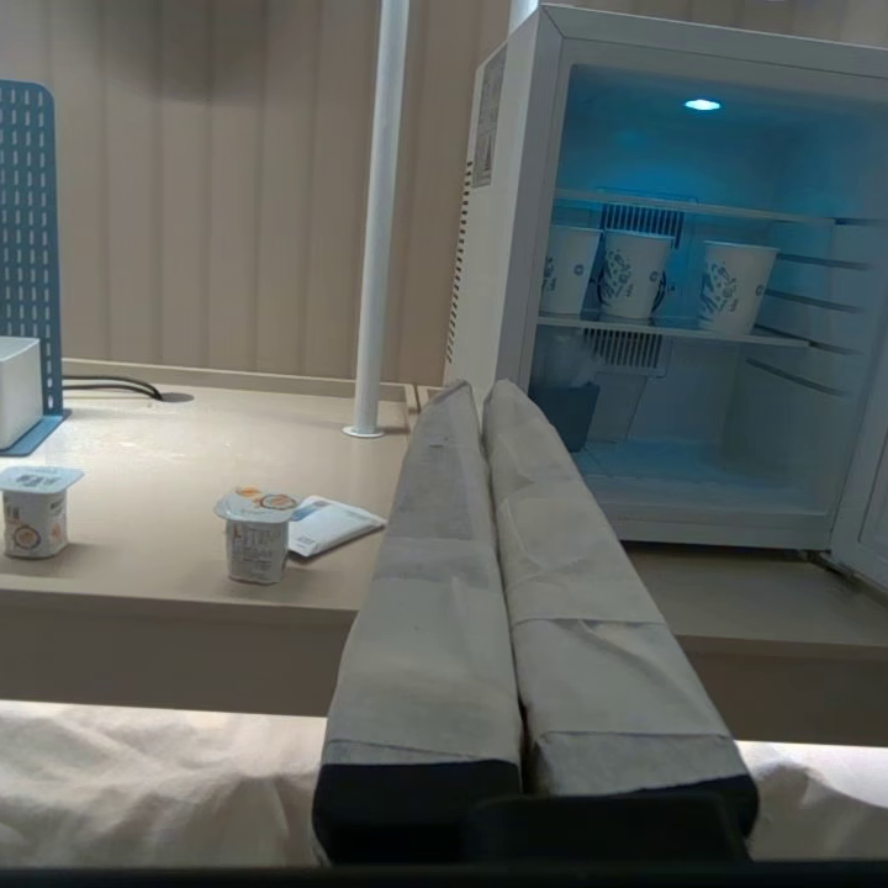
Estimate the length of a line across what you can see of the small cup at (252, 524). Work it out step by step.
True size ≈ 7.4 cm
Edges: (240, 580), (260, 489)
Apparent size = sqrt((260 - 240)^2 + (580 - 489)^2) = 93 px
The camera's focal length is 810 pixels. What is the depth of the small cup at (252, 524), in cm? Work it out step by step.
Depth = focal length * true size / apparent size = 810 * 7.4 / 93 = 64.5 cm
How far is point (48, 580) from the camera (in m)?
0.621
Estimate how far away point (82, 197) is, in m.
1.180
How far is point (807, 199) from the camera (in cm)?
82.9
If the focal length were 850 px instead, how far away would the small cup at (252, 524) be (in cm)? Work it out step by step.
Depth = focal length * true size / apparent size = 850 * 7.4 / 93 = 67.6 cm
